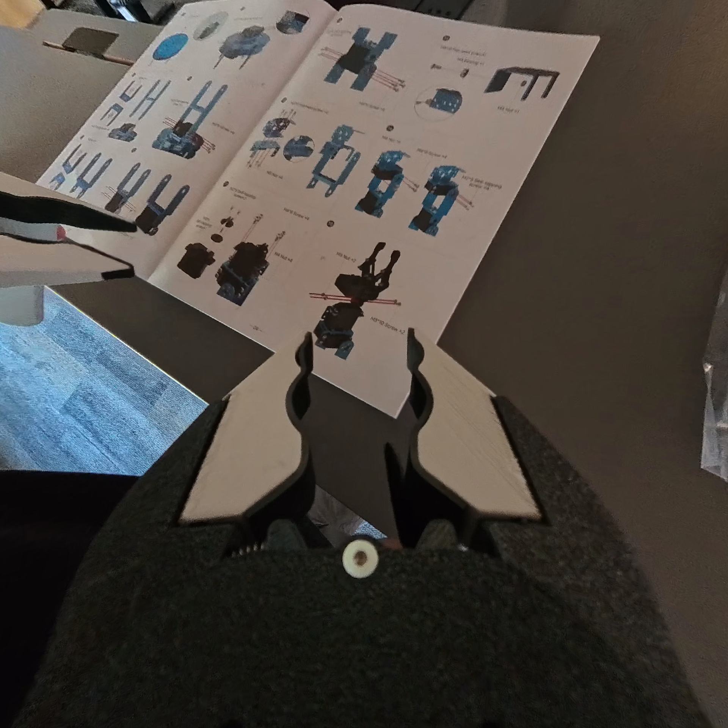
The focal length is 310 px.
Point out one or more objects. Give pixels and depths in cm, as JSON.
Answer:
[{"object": "dark grey table", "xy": [590, 275], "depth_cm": 16.2}]

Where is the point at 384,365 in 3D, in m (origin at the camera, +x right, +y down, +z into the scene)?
(0.011, 0.001, 0.173)

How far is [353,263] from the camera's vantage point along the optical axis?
19.5 centimetres

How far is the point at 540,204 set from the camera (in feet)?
0.590

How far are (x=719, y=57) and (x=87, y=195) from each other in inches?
18.18

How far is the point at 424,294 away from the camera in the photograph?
0.590 feet

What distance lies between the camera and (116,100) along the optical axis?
304 mm

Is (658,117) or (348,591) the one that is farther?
(658,117)

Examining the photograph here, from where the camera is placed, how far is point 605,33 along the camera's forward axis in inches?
8.00

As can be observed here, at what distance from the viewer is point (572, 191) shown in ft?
0.583

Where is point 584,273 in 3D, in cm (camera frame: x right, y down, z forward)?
(11.8, -4.9, 16.3)

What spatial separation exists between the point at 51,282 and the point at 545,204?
27.5 cm

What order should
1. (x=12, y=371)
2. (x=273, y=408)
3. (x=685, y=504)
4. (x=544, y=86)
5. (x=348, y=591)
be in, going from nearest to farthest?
(x=348, y=591) < (x=273, y=408) < (x=685, y=504) < (x=544, y=86) < (x=12, y=371)

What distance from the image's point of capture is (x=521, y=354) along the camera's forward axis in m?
0.159

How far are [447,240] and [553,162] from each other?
80mm

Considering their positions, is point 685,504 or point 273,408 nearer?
point 273,408

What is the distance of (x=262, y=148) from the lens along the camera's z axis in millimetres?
235

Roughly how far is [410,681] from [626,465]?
0.483ft
